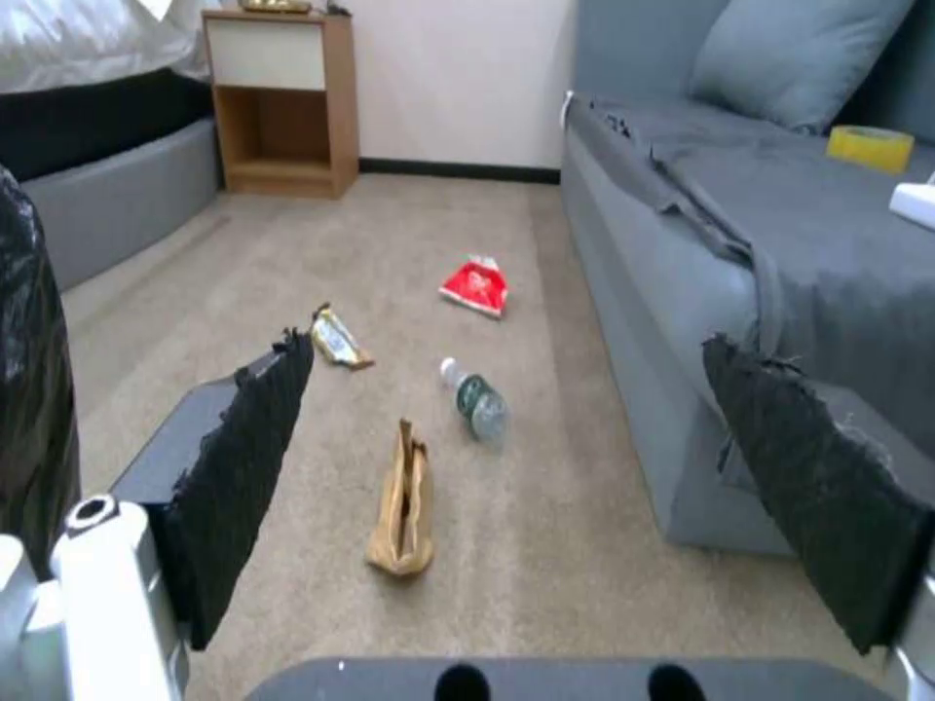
- approx. length of the bottle at (478, 402): 152 millimeters
- distance between the brown paper at (400, 548) and the bottle at (478, 402): 229 millimeters
- sensor-to-brown paper at (400, 548) distance: 561 millimeters
- the bottle at (478, 402) distance from lens: 734 millimeters
